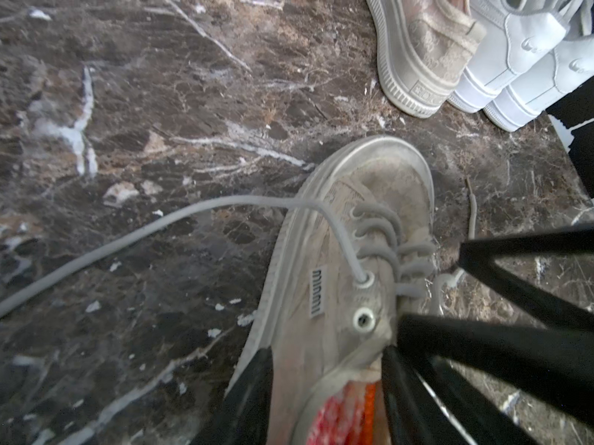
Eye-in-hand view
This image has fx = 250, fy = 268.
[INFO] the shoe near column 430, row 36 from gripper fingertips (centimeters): 26.4
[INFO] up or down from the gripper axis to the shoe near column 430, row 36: up
